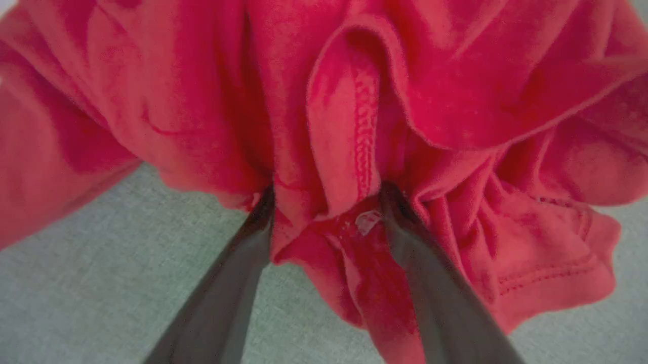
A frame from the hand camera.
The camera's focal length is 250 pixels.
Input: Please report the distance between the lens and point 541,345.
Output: It's 12.3 centimetres away.
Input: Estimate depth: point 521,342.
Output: Maybe 12.0 centimetres.
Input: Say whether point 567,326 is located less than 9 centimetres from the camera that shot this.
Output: no
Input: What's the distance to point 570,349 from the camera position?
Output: Estimated at 12.6 centimetres.
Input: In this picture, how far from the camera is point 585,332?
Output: Point 585,332 sits about 12.7 centimetres away.
